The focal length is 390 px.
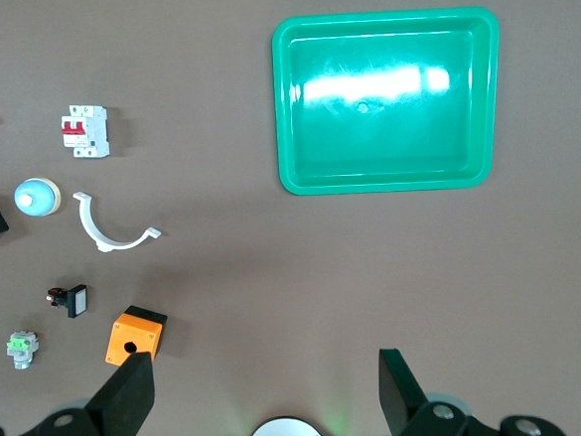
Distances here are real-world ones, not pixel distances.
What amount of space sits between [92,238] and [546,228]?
77.6cm

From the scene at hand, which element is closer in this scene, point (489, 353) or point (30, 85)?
point (30, 85)

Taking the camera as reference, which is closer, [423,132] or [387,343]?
[423,132]

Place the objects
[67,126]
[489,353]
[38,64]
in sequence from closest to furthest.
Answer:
[67,126], [38,64], [489,353]

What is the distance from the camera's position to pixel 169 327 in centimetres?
70.0

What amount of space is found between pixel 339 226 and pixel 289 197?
9.8 centimetres

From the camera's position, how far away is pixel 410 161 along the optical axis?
0.622m

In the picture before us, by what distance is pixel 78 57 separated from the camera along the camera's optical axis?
60.0cm

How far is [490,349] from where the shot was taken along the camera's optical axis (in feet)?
2.269

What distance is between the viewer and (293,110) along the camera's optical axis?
60.9 centimetres

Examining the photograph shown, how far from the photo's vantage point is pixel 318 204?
2.103 ft

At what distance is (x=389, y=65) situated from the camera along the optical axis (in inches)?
23.21

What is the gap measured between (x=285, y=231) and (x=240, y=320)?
0.184 m

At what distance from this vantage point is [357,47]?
0.585 meters

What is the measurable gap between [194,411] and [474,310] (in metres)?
0.556

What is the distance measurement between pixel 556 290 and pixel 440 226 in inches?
9.48

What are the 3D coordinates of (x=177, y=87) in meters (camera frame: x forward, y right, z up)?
(0.606, -0.179, 0.206)

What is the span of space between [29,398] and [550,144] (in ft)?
3.432

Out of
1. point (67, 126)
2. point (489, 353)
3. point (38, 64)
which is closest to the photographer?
point (67, 126)

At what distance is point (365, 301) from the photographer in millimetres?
678

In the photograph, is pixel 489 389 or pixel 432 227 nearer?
pixel 432 227

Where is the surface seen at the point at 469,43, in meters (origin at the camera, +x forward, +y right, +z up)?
(0.579, 0.272, 0.266)

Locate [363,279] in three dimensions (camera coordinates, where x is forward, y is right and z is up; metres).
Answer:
(0.669, 0.126, -0.107)
